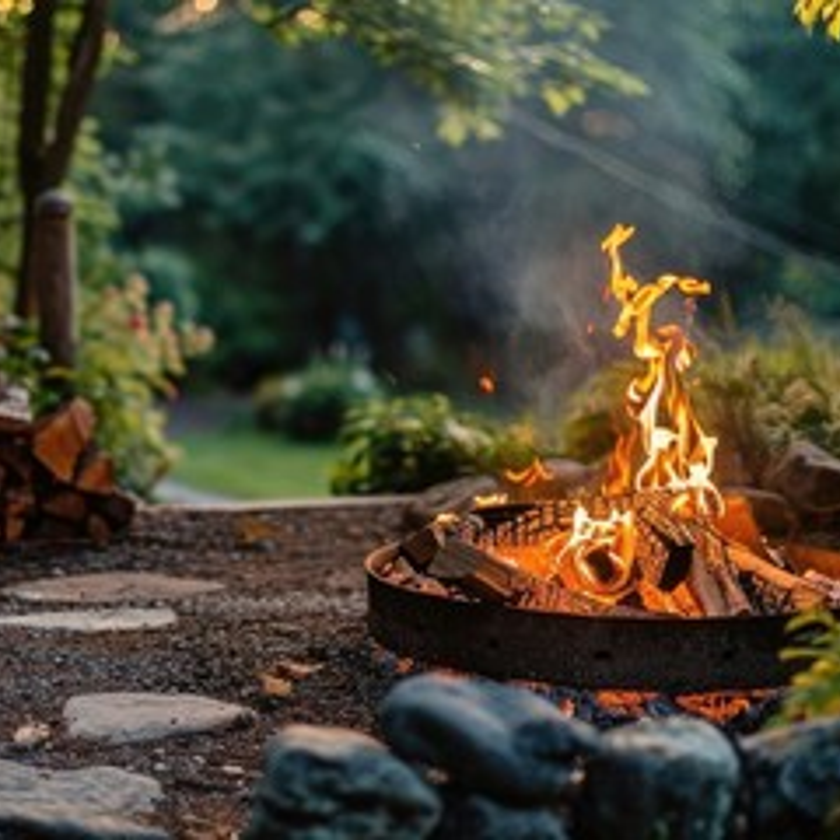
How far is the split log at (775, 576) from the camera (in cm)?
438.7
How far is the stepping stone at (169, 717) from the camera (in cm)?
424.2
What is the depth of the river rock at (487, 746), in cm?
298.4
